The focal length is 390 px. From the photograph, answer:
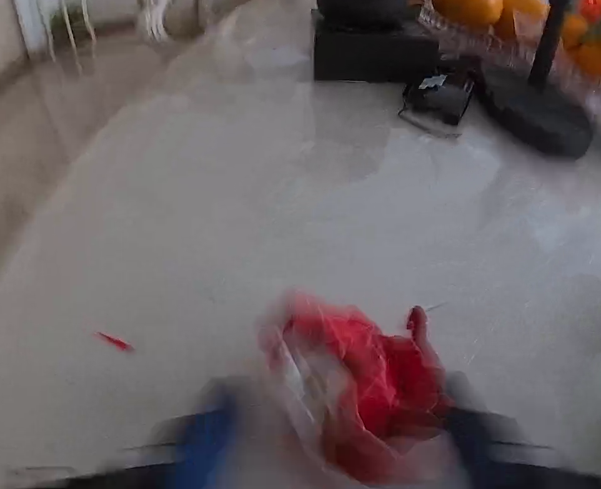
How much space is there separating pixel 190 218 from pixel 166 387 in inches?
3.27

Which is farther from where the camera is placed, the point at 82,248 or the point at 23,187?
the point at 23,187

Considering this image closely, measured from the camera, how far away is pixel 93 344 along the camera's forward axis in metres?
0.132

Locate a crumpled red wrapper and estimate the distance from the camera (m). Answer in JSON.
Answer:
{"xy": [367, 385], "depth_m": 0.089}

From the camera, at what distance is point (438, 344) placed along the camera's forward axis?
0.421ft

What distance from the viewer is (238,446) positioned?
107 mm

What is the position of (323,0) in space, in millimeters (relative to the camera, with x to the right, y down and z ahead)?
(13, -185, 247)

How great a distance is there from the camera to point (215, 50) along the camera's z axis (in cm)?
34.8

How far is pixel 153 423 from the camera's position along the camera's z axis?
111 mm

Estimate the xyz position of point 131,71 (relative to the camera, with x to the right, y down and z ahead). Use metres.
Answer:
(-0.921, -0.951, 1.788)

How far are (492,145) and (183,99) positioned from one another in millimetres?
221

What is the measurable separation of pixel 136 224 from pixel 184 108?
0.392 feet

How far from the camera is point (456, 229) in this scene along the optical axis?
0.168m

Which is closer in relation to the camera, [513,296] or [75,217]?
[513,296]

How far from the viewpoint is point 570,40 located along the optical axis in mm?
261

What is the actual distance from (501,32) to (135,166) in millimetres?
317

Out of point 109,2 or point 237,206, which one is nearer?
point 237,206

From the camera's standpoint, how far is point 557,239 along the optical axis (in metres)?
0.164
